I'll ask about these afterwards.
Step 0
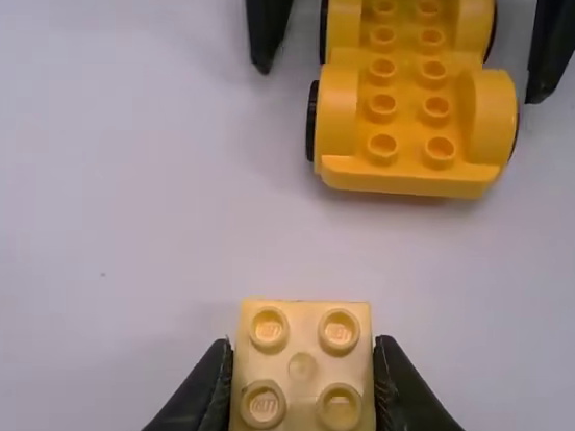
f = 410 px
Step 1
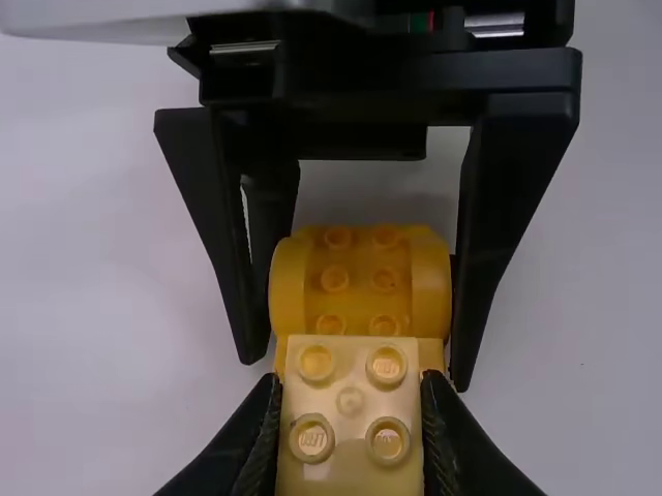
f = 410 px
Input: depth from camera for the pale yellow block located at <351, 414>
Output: About 3.5 inches.
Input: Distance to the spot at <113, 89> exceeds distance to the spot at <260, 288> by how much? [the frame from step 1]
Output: The gap is 4.1 inches.
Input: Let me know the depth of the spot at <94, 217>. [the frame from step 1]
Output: It's roughly 7.3 inches from the lens.
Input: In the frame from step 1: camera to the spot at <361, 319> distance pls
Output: The spot at <361, 319> sits about 4.6 inches away.
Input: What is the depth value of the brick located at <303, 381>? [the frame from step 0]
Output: The brick located at <303, 381> sits about 3.4 inches away.
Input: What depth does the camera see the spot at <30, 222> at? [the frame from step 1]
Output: Roughly 7.4 inches from the viewpoint.
